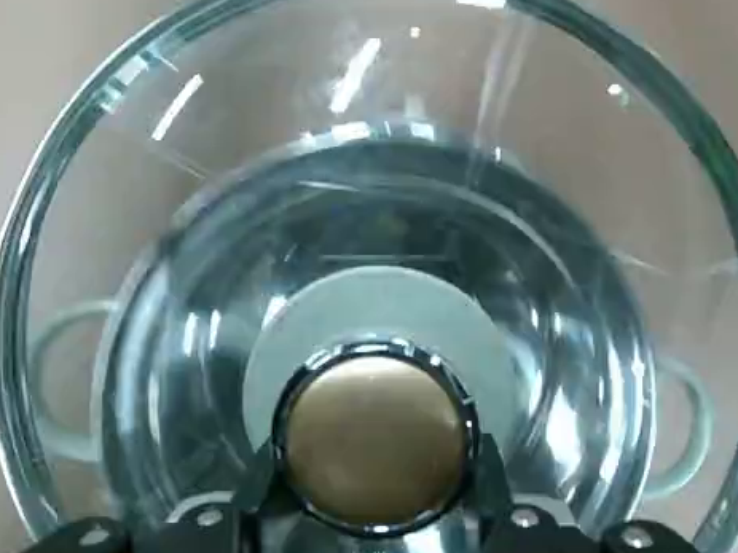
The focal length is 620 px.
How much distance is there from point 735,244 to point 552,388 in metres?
0.073

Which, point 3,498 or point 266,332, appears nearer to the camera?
point 266,332

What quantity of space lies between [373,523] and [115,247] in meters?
0.258

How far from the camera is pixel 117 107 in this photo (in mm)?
193

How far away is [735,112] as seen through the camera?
0.396 metres

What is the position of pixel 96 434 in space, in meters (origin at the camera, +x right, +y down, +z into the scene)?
(-0.088, 0.051, 0.207)

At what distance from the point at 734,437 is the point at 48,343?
389 millimetres

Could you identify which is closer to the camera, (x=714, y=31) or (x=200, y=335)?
(x=200, y=335)

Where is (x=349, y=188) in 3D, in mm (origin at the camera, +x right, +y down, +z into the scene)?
(-6, -29, 203)

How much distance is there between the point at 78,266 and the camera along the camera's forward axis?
34.3 cm

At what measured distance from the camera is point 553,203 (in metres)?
0.200

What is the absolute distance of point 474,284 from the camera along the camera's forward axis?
20.7 cm

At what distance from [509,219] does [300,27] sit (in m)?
0.099

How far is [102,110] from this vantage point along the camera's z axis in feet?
0.623

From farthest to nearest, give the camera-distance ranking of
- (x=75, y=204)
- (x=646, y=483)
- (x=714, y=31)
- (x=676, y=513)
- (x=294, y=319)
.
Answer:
(x=714, y=31), (x=75, y=204), (x=676, y=513), (x=646, y=483), (x=294, y=319)

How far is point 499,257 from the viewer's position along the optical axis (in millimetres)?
206

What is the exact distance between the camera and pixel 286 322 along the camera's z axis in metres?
0.154

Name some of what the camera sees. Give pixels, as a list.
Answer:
- glass lid (384, 161)
